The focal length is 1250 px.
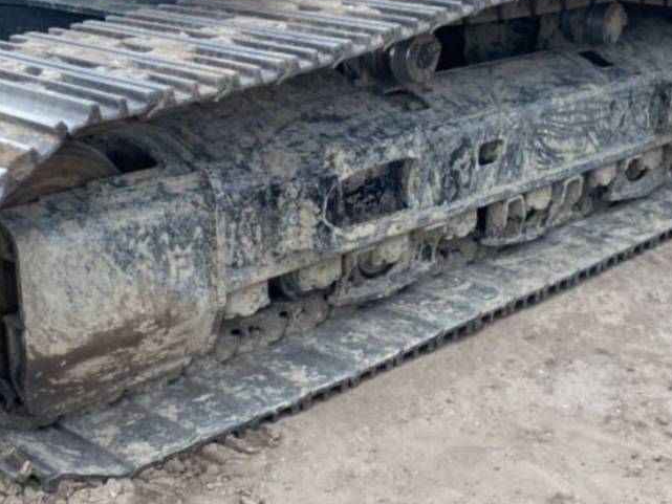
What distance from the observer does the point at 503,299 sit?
4.94m

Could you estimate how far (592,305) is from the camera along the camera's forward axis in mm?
5159

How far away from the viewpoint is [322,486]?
370 centimetres

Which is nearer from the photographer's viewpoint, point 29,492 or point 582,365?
point 29,492

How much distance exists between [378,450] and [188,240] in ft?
2.94

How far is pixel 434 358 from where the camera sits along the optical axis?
458cm

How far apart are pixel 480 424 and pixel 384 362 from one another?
450 millimetres

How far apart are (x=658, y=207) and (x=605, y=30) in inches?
36.2

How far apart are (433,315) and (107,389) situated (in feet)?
4.51

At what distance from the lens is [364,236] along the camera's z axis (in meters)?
4.61

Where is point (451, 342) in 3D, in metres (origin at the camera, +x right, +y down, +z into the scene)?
(0.43, 0.34, 4.72)

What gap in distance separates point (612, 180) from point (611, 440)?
237 cm

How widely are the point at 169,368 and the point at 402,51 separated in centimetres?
159

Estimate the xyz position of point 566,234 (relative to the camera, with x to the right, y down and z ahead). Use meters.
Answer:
(1.06, -0.08, 5.78)

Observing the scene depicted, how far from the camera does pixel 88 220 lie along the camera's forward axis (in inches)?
148

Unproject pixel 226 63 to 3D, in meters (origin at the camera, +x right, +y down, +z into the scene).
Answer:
(-0.32, -0.56, 3.70)

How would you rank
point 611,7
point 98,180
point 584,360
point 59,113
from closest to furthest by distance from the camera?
point 59,113, point 98,180, point 584,360, point 611,7

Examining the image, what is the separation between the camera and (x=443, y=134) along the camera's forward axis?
4869mm

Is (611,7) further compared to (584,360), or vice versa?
(611,7)

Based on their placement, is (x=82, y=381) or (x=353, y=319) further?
(x=353, y=319)

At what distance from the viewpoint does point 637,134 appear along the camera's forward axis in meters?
6.07

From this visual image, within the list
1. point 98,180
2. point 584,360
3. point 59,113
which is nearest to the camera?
point 59,113

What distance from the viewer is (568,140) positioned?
5573mm
